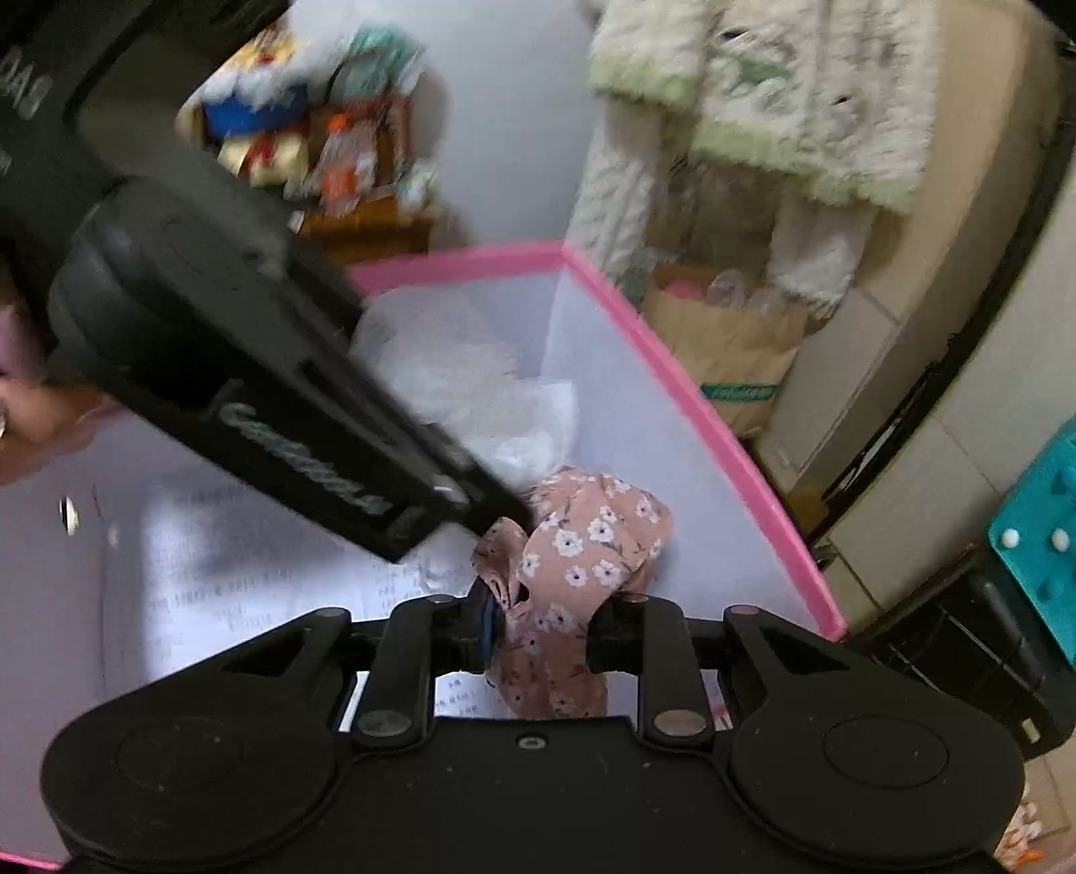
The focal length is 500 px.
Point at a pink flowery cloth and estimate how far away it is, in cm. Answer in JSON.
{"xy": [596, 544], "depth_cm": 11.0}
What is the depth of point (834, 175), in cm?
57.1
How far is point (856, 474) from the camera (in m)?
1.055
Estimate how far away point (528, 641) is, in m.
0.102
